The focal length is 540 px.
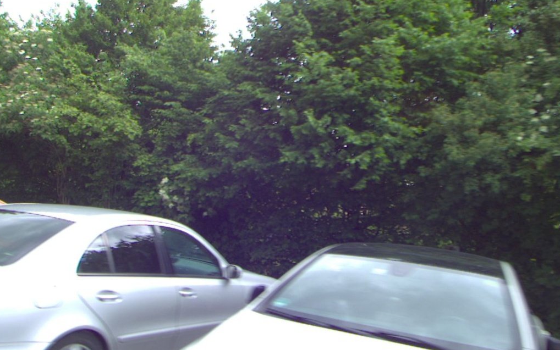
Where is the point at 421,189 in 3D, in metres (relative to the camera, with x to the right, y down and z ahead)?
(2.68, 0.28, 10.64)

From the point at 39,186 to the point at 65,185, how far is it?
1906mm

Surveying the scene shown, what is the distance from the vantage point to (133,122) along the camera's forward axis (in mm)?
12762

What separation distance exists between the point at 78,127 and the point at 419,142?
836 cm

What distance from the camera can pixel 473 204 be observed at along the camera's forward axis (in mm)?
10305

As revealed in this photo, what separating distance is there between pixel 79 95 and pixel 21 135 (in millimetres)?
3056

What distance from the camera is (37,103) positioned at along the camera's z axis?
44.8 ft

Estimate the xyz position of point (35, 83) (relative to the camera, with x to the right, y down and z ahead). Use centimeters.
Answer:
(-638, -228, 1399)

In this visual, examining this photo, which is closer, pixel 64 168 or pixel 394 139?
pixel 394 139

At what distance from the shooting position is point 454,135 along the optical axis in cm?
1006

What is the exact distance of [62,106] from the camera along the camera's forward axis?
486 inches

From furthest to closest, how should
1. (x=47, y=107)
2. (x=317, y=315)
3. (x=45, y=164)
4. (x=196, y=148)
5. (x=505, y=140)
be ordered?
(x=45, y=164)
(x=196, y=148)
(x=47, y=107)
(x=505, y=140)
(x=317, y=315)

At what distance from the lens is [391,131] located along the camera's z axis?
10.2 meters

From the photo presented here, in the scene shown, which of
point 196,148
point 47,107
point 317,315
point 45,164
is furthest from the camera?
point 45,164

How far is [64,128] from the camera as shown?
15.5 metres

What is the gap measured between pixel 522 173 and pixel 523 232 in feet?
4.97

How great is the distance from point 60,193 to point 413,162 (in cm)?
1115

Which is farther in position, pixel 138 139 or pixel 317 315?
pixel 138 139

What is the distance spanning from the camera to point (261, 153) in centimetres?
1162

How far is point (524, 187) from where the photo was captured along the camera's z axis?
31.8 ft

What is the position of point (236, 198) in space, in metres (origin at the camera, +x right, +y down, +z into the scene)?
(-1.04, 0.54, 12.87)

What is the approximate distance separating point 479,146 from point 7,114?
1109 centimetres

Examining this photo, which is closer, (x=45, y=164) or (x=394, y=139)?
(x=394, y=139)
